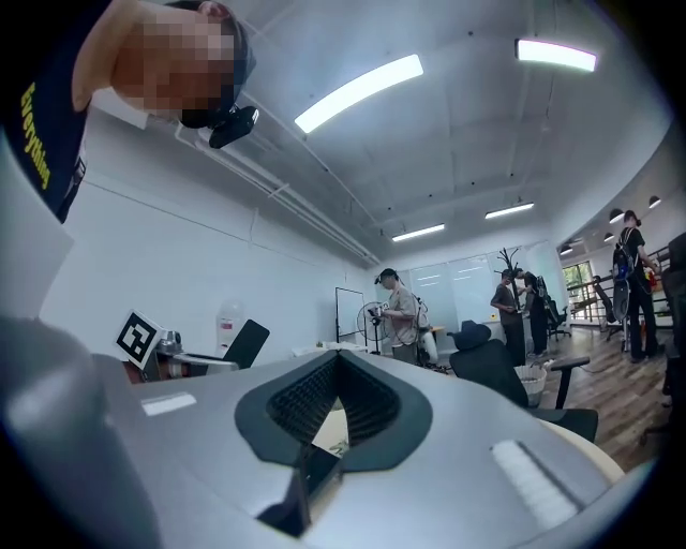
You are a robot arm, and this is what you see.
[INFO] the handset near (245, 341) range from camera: 23 cm
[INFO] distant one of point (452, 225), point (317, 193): point (452, 225)
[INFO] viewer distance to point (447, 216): 390 cm
